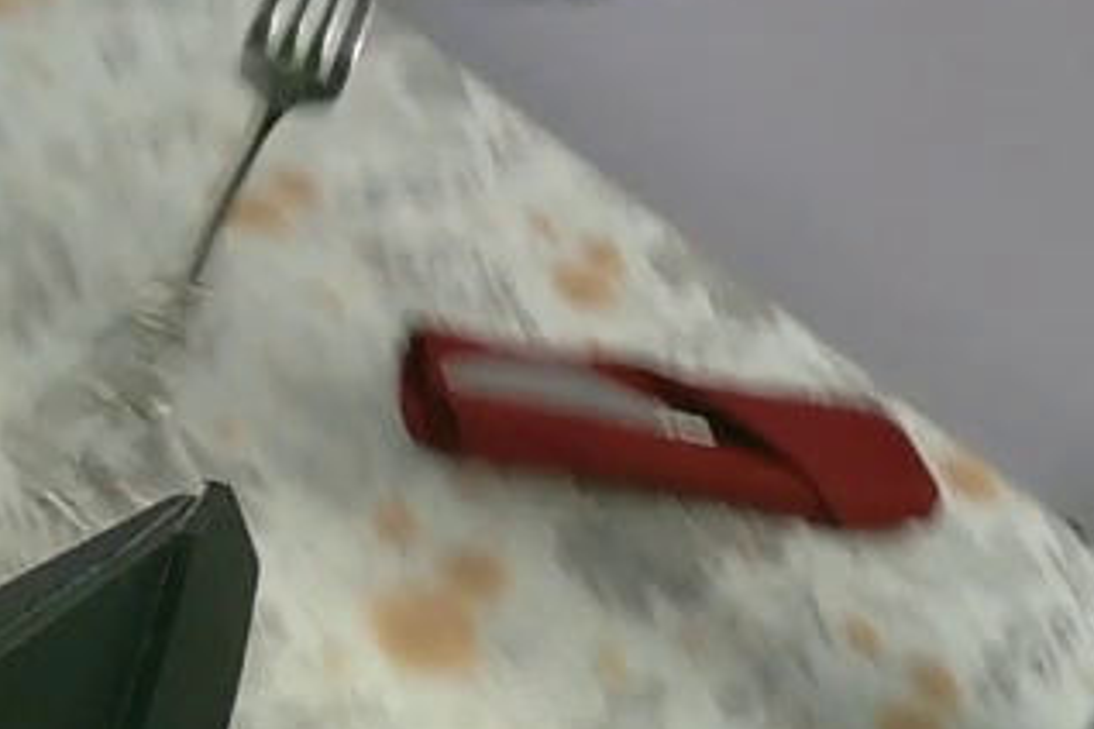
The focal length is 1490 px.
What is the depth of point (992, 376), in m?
0.896
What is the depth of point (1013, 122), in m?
0.857
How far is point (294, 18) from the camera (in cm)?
38.2
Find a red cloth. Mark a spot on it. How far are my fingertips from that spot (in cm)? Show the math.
Where the fingertips would meet: pixel (666, 512), depth ≈ 14.9 cm
Red cloth: pixel (806, 455), depth ≈ 72.5 cm
Ahead = object depth − fingertip depth = 72.5 − 14.9 = 57.6 cm
Right of the fingertips ≈ 6.0 cm
Down from the fingertips ≈ 4.5 cm
Distance = √(ahead² + right² + down²) = √(57.6² + 6.0² + 4.5²) = 58.1 cm
